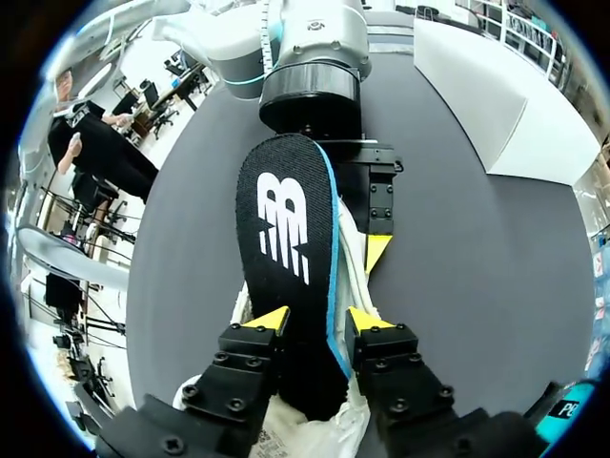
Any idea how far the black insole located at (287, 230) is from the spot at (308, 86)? 8 centimetres.
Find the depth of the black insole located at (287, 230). 11 centimetres.
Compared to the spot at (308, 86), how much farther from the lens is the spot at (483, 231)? 9 centimetres.
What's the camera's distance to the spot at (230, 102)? 42 centimetres.
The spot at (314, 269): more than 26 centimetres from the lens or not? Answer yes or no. No.
